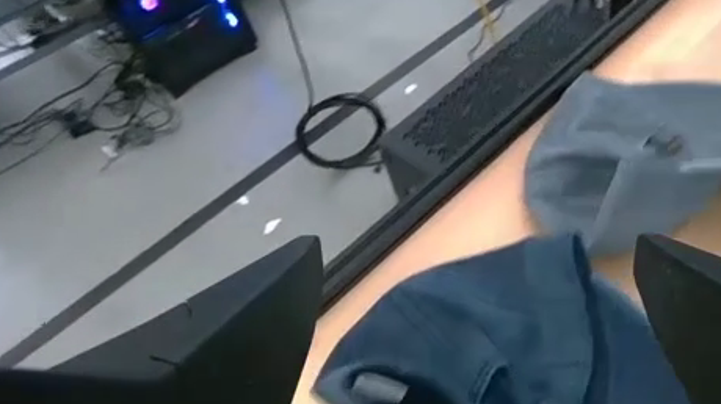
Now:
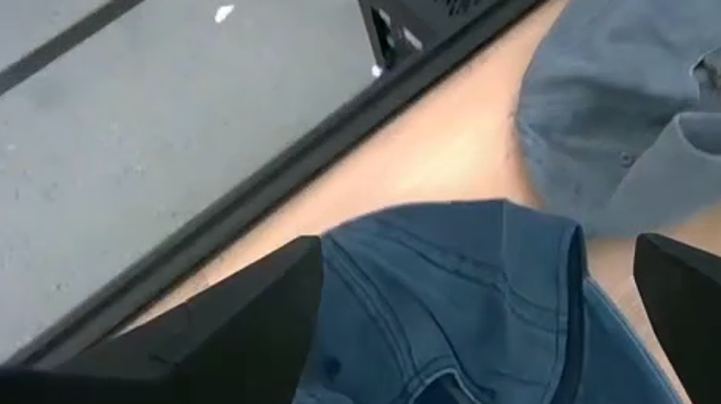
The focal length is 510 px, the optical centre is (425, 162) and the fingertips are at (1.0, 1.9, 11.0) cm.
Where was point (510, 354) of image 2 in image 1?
[548, 343]
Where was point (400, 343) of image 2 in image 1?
[462, 355]
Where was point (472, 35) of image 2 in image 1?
[482, 149]
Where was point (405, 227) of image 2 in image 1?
[453, 272]
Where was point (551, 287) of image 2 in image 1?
[568, 285]
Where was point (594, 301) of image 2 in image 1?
[606, 292]
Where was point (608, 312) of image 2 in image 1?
[620, 298]
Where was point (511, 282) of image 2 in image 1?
[538, 291]
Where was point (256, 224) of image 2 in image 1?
[340, 295]
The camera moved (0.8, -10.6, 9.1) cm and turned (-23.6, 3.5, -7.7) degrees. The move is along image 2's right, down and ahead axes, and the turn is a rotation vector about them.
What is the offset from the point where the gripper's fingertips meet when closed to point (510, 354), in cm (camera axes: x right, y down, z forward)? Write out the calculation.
Same point in image 1: (548, 343)
Lens distortion: small
Corrected for the turn = (548, 343) rotated by (23.6, -3.5, 7.7) degrees = (499, 137)
Shift in y = 137 − 354 = -217 px
Pixels from centre = 137 − 162 = -25 px
Depth = (focal length × move down − pixels from centre × move ahead) ÷ shift = (510 × (-10.6) − (-25) × 9.1) ÷ (-217) = (-5406 − (-227.5)) ÷ (-217) = -5178.5 ÷ (-217) = 23.9 cm
Right of the camera = (x − centre x) × depth ÷ focal length = (510 − 425) × 23.9 ÷ 510 = 4.0 cm
Down from the camera = (y − centre y) × depth ÷ focal length = (354 − 162) × 23.9 ÷ 510 = 9.0 cm
Offset = (right, down, depth) − fingertips = (4.0, 9.0, 23.9) − (1.0, 1.9, 11.0) = (3.0, 7.1, 12.9) cm
Would the fingertips close on that exact spot? no
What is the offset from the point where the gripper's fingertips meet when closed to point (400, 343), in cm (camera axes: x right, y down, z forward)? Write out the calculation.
Same point in image 1: (462, 355)
Lens distortion: small
Corrected for the turn = (462, 355) rotated by (23.6, -3.5, 7.7) degrees = (418, 138)
Shift in y = 138 − 343 = -205 px
Pixels from centre = 138 − 162 = -24 px
Depth = (focal length × move down − pixels from centre × move ahead) ÷ shift = (510 × (-10.6) − (-24) × 9.1) ÷ (-205) = (-5406 − (-218.4)) ÷ (-205) = -5187.6 ÷ (-205) = 25.3 cm
Right of the camera = (x − centre x) × depth ÷ focal length = (400 − 425) × 25.3 ÷ 510 = -1.2 cm
Down from the camera = (y − centre y) × depth ÷ focal length = (343 − 162) × 25.3 ÷ 510 = 9.0 cm
Offset = (right, down, depth) − fingertips = (-1.2, 9.0, 25.3) − (1.0, 1.9, 11.0) = (-2.2, 7.1, 14.3) cm
Would the fingertips close on that exact spot? no
